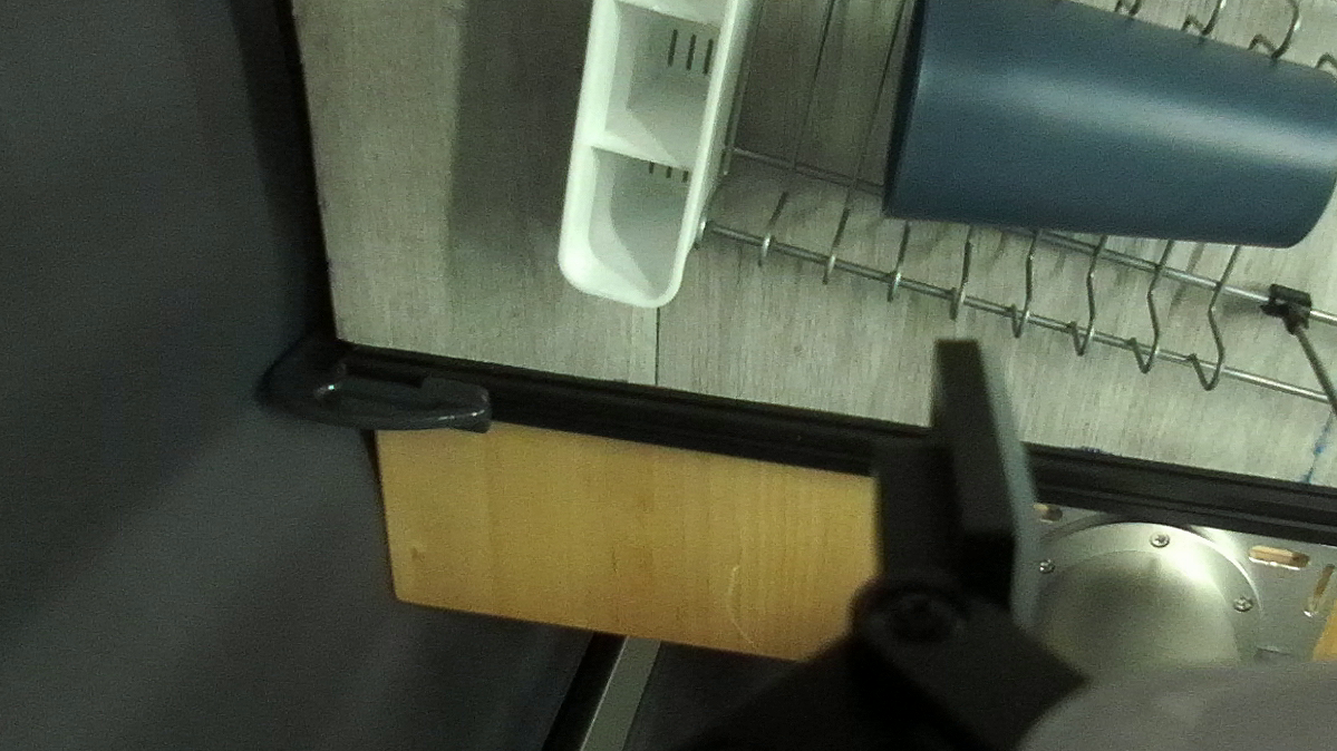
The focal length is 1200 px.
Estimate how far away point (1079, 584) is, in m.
0.548
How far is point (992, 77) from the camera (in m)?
0.388
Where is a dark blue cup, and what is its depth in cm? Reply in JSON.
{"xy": [1100, 124], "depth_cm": 39.8}
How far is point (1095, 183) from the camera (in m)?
0.408
